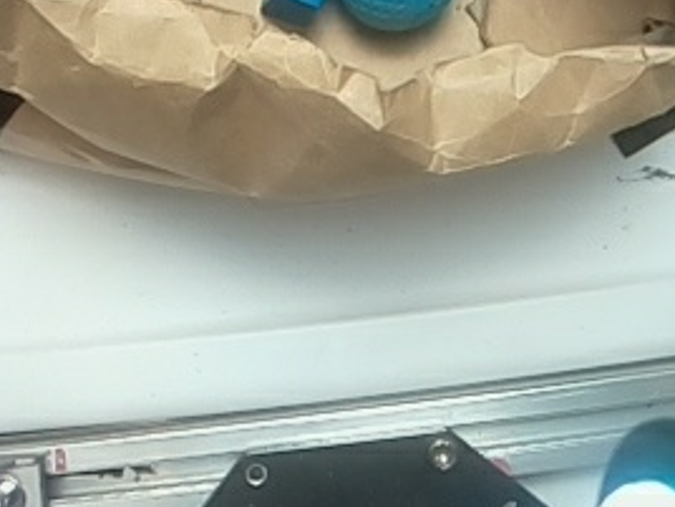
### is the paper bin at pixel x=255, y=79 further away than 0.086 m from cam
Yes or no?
yes

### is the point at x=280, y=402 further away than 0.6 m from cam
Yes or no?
no

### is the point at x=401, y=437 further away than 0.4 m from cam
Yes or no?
no

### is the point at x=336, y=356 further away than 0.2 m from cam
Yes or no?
yes

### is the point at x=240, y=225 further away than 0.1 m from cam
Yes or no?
yes

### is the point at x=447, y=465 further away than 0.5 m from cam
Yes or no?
no

